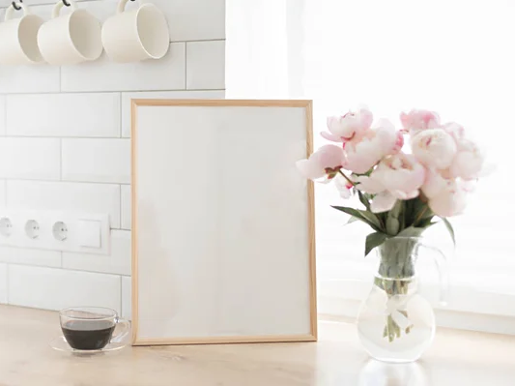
Question: Estimate the extra distance from the camera to the white mug at (16,39) compared with the glass vase at (398,304). In metres, please.
Answer: The gap is 0.3 m.

Question: the depth at the glass coffee cup? In metres, please.
Answer: 1.8 m or so.

Question: depth from camera for the point at (233,255)
In metres, please.
Answer: Roughly 1.9 m.

Question: The glass saucer — depth? In metres, please.
Answer: Roughly 1.9 m.

